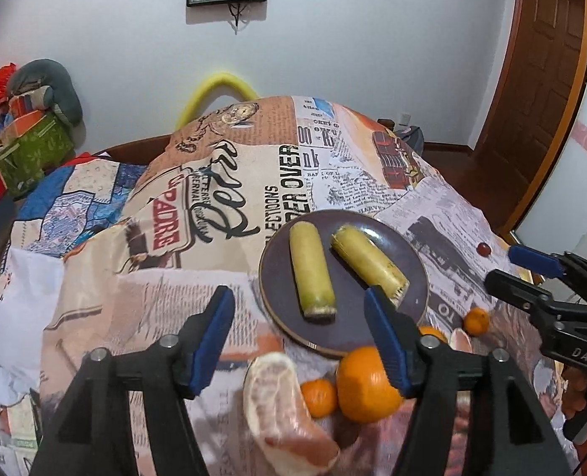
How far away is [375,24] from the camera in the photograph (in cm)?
106.3

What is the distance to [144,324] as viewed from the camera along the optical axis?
0.223 metres

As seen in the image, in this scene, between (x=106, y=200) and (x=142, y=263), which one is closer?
(x=142, y=263)

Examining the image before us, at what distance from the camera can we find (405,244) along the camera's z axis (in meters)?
0.310

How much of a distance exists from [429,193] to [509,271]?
214 mm

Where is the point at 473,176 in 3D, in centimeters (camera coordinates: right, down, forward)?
(152.0, -50.3, 175.3)

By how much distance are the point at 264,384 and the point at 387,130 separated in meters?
0.660

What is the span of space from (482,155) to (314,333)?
7.920ft

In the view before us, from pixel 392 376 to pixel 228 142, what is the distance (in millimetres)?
505

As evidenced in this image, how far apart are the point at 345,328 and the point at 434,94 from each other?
196.0 centimetres

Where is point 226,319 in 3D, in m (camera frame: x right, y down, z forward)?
(-0.029, 0.035, 0.104)

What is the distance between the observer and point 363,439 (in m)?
0.166

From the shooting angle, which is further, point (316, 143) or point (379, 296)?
point (316, 143)

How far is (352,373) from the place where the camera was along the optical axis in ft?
0.555

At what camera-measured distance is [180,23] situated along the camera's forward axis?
86.1 centimetres

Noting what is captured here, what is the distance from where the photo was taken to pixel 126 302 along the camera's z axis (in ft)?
0.816

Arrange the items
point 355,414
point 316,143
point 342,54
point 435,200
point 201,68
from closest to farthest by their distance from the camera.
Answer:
point 355,414, point 435,200, point 316,143, point 201,68, point 342,54

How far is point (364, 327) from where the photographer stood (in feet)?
0.813

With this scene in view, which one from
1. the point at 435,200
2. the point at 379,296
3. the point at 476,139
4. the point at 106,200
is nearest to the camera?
the point at 379,296

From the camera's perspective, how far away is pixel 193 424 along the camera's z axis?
16.2 centimetres

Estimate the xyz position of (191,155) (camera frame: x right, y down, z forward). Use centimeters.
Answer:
(-23.1, -18.3, 52.9)

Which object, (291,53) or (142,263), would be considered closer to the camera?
(142,263)

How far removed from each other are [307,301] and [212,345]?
0.163 metres
